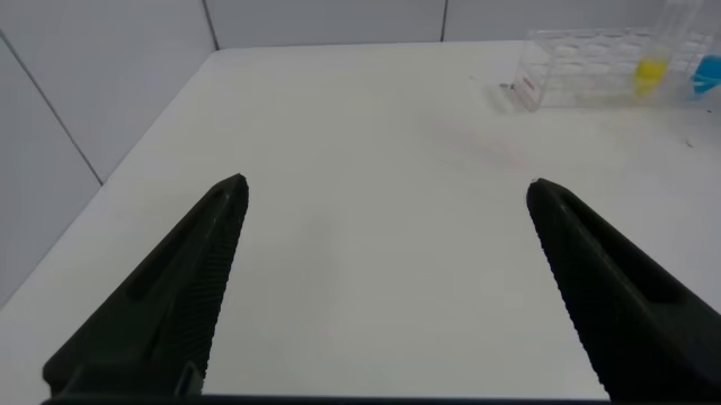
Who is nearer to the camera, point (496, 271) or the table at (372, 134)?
Point (496, 271).

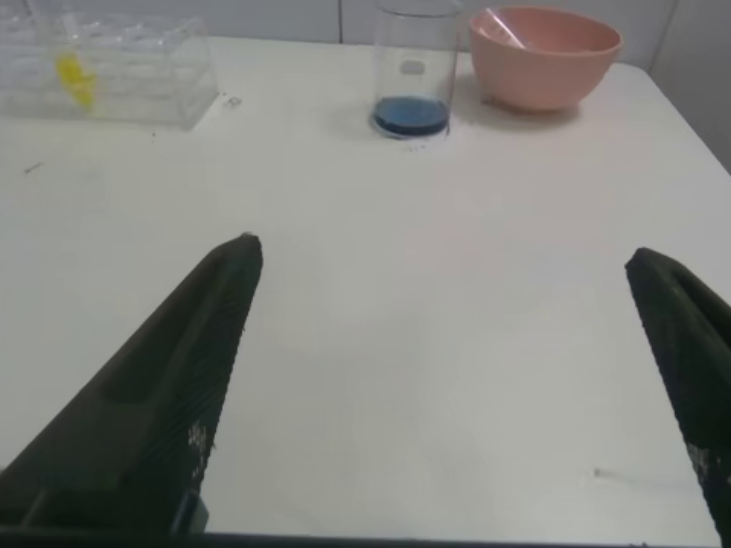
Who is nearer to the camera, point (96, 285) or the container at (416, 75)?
Point (96, 285).

